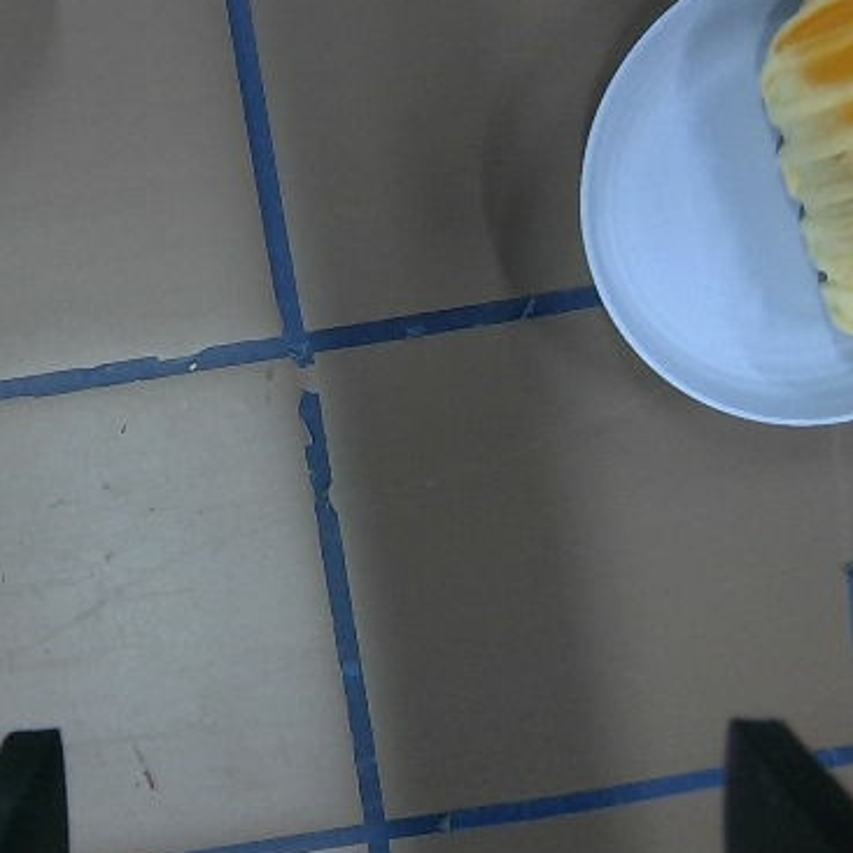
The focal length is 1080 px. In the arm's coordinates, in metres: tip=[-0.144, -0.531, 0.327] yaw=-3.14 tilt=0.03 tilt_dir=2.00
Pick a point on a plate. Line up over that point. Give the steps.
Plate: at (707, 283)
Going straight down, the gripper lands at: (322, 394)
Gap right in the picture ≈ 0.172 m
Gap up in the picture ≈ 0.050 m
Picture right, in the arm's axes = (cos(yaw), sin(yaw)) = (cos(-3.14), sin(-3.14)) = (-1.000, -0.002)
Picture up, in the arm's axes = (-sin(yaw), cos(yaw)) = (0.002, -1.000)
Move = gap right × picture right + gap up × picture up = 0.172 × (-1.000, -0.002) + 0.050 × (0.002, -1.000) = (-0.172, -0.050) m
Target = tip + move = (-0.144, -0.531) + (-0.172, -0.050) = (-0.316, -0.581) m
Length of the move = √((-0.172)² + (-0.050)²) = 0.179 m
Already lined up (within 0.02 m)? 0.179 ≥ 0.02, so no
